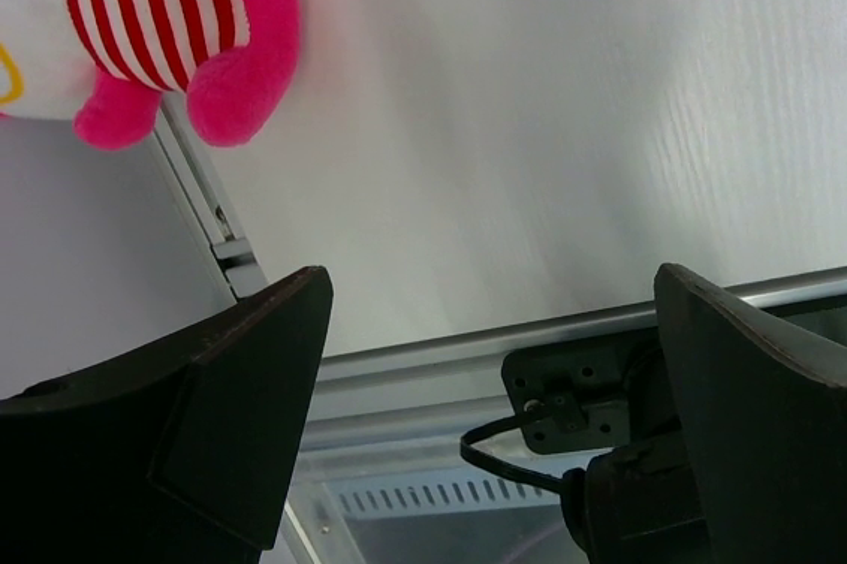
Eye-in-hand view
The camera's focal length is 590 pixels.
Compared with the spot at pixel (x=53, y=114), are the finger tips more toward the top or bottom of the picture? bottom
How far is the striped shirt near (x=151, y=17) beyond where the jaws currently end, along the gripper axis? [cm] 13.4 cm
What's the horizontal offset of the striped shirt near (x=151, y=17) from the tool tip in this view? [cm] 14.3 cm to the left
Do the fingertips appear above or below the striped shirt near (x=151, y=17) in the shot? below
